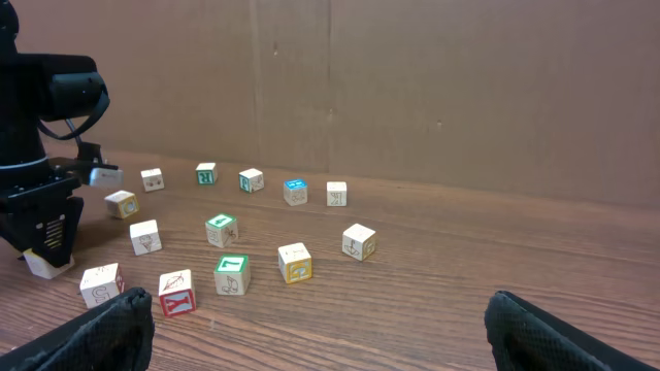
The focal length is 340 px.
<question>Tell me which is farther from the gripper's fingertips, the red-edged block seen at x=177, y=303 or the white cube seen at x=145, y=238.</question>
<answer>white cube</answer>
<question>Is the pale cube seen at x=232, y=269 over to the right of my hand? Return a boolean.</question>
<answer>false</answer>
